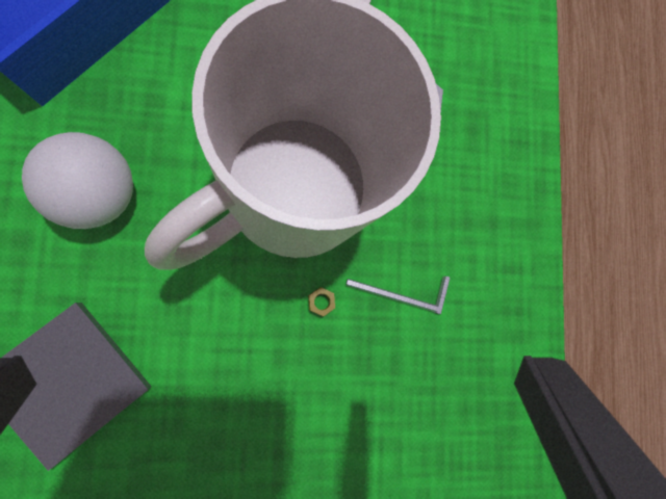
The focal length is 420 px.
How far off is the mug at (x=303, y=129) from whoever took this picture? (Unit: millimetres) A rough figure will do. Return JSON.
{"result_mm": 227}

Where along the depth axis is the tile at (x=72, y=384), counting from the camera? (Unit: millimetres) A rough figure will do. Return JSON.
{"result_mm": 194}

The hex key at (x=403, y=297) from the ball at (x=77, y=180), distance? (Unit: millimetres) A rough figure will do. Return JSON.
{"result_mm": 162}

